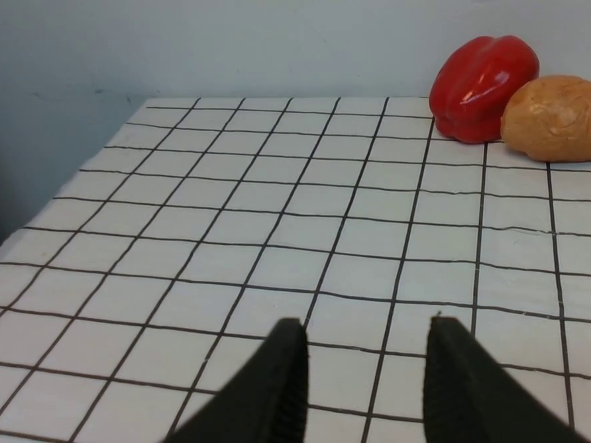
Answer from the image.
> Give me the depth of the red pepper. Measure in cm. Tell me briefly.
Roughly 46.4 centimetres.
> width of the red pepper in cm? Answer in a sentence.
My estimate is 9.3 centimetres.
